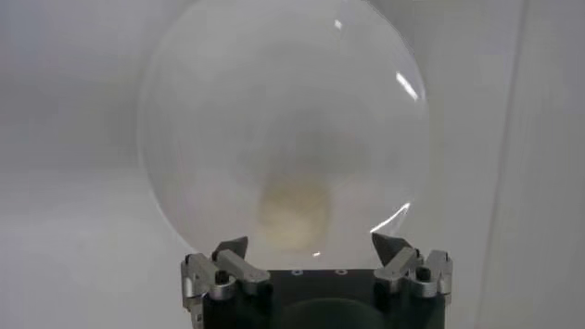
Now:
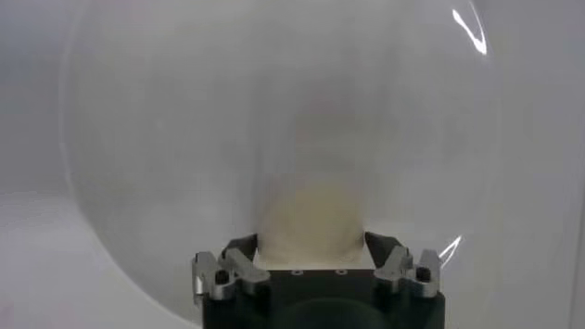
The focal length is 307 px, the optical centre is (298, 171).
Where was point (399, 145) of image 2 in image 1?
[359, 154]
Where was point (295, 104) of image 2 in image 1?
[289, 120]
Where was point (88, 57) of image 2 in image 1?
[157, 81]
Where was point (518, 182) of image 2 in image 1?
[445, 187]
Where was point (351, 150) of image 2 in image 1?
[326, 155]
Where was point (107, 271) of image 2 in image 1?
[151, 226]
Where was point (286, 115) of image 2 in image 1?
[282, 127]
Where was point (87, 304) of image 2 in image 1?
[136, 248]
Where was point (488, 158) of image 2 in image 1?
[422, 168]
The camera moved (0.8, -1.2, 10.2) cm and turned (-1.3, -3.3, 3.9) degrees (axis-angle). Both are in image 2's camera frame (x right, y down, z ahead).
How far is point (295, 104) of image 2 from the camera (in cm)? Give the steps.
Match in image 1: (289, 120)
Lens distortion: small
Without the rotation = (289, 120) rotated by (1.3, 3.3, -3.9) degrees = (303, 113)
Disparity in y = 113 − 104 = 9 px, too small to triangulate
Depth by eye ≈ 22.8 cm
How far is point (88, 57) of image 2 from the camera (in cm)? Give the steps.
Match in image 1: (157, 81)
Lens distortion: small
Without the rotation = (157, 81) rotated by (1.3, 3.3, -3.9) degrees = (171, 85)
Disparity in x = 171 − 88 = 83 px
Pixels from centre = 171 − 298 = -127 px
Depth = (focal length × move right − pixels from centre × move ahead) / disparity = (307 × 0.8 − (-127) × 10.2) / 83 = (245.6 − (-1295.4)) / 83 = 1541 / 83 = 18.6 cm
